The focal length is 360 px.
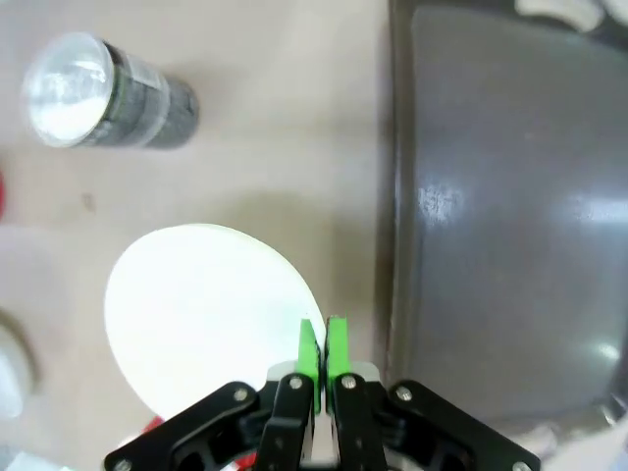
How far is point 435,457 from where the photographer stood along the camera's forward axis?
0.083m

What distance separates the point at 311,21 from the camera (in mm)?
210

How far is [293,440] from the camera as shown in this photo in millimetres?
78

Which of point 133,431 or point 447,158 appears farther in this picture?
point 133,431

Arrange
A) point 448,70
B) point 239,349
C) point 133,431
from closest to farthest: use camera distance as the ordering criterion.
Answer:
1. point 239,349
2. point 448,70
3. point 133,431

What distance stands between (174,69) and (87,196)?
4.83 inches

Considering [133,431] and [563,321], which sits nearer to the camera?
[563,321]

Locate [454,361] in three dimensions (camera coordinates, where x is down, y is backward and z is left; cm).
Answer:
(9.4, -25.4, -11.0)

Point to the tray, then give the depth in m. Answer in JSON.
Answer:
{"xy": [510, 195], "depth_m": 0.225}

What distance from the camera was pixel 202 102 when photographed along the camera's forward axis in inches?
8.92

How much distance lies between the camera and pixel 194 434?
3.19 inches

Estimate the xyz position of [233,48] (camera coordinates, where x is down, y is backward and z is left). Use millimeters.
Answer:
(-134, -217, 57)

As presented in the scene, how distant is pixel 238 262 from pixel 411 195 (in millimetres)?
136

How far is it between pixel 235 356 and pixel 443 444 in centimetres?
10.5

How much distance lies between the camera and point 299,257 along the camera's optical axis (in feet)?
0.810

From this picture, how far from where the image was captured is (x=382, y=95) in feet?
0.721

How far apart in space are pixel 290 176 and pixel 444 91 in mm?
119

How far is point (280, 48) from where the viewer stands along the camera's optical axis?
216mm
